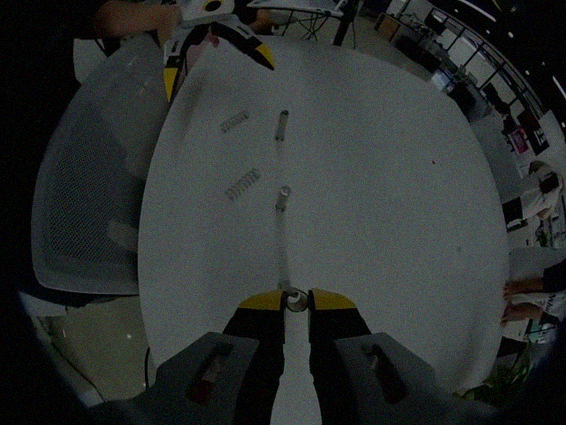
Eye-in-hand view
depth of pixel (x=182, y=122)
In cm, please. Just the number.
26.2
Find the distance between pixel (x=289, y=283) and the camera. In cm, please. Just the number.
21.8
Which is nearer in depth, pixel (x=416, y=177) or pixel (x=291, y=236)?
pixel (x=291, y=236)
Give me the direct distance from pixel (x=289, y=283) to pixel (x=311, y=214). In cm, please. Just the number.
9.5
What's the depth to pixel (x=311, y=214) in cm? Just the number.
25.1
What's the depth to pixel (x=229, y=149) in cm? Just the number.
26.0
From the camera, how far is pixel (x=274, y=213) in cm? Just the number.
24.2
